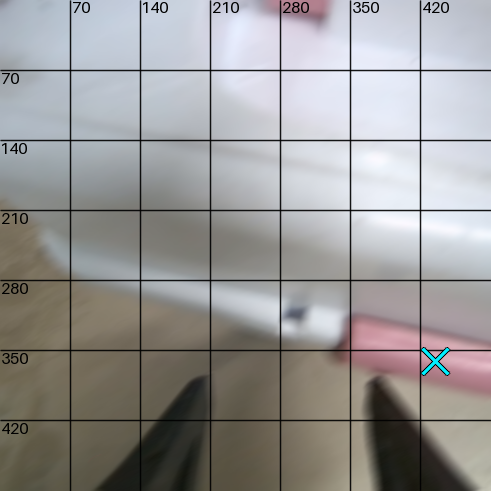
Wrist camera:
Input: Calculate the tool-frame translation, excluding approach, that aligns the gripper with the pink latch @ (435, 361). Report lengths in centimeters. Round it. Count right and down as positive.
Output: (4, -3)
